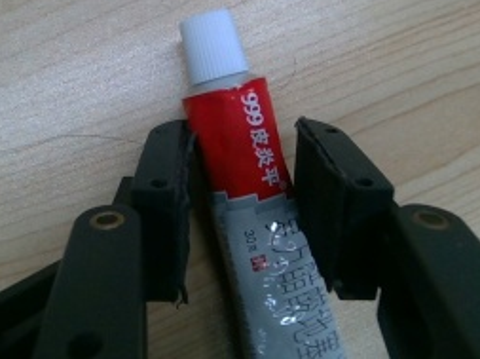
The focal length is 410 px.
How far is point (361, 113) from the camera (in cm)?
11.9
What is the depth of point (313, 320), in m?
0.089
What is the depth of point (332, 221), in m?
0.074
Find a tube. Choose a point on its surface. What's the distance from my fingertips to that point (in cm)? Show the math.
Where the fingertips would meet: at (234, 158), depth: about 11.4 cm
Tube: at (287, 321), depth: about 9.3 cm
Forward = object depth - fingertip depth = 9.3 - 11.4 = -2.1 cm
Right of the fingertips: about 1.0 cm
Down from the fingertips: about 3.6 cm
Straight-line distance = sqrt(forward^2 + right^2 + down^2) = sqrt((-2.1)^2 + 1.0^2 + 3.6^2) = 4.3 cm
